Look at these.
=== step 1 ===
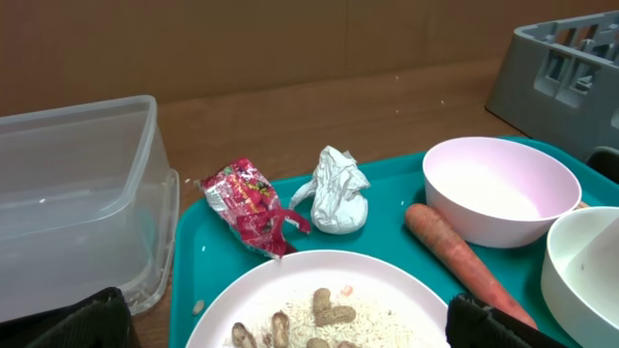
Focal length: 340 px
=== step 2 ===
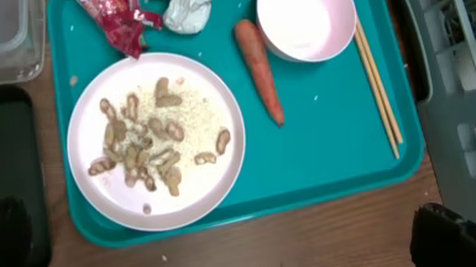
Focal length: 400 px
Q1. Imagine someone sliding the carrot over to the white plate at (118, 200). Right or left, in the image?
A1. left

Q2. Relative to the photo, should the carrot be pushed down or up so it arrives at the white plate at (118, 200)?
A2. down

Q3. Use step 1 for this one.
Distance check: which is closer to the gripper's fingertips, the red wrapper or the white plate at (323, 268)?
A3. the white plate

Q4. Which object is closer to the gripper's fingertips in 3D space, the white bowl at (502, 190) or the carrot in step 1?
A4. the carrot

